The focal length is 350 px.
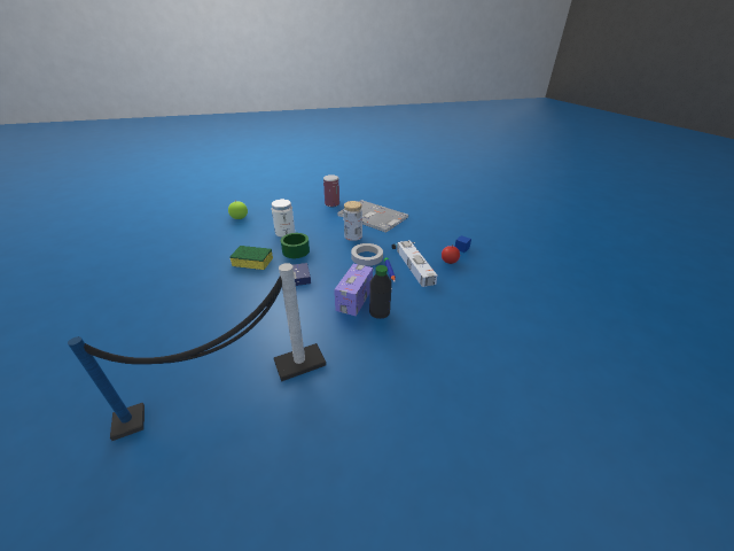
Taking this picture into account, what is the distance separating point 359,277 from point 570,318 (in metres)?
0.585

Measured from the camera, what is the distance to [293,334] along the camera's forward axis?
0.739 metres

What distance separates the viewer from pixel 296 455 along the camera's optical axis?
638 millimetres

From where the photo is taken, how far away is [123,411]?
65.6cm

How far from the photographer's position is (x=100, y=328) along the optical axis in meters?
0.897

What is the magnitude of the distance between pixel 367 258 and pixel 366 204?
0.452 m

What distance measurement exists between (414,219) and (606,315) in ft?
2.425

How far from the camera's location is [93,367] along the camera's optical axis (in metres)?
0.583

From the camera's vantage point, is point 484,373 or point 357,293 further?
point 357,293

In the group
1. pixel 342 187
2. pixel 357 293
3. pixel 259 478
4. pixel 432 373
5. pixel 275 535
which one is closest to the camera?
pixel 275 535

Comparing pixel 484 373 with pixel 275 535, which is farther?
pixel 484 373

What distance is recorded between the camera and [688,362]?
2.714 feet

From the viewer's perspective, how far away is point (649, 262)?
1184 millimetres

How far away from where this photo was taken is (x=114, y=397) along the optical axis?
24.85 inches

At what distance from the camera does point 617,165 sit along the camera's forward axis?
6.656 ft

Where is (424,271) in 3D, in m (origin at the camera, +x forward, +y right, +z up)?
(1.061, 0.176, 0.012)

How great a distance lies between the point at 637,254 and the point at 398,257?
0.841m

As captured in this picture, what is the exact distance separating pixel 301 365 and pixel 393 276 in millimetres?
423

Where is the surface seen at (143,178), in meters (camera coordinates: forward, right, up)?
(1.782, -1.139, 0.495)

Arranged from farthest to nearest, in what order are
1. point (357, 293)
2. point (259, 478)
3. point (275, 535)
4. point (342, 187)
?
point (342, 187) → point (357, 293) → point (259, 478) → point (275, 535)

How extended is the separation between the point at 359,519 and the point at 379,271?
0.508m

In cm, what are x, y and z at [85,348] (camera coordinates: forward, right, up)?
(56.3, -45.4, -11.7)

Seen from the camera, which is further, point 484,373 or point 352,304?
point 352,304
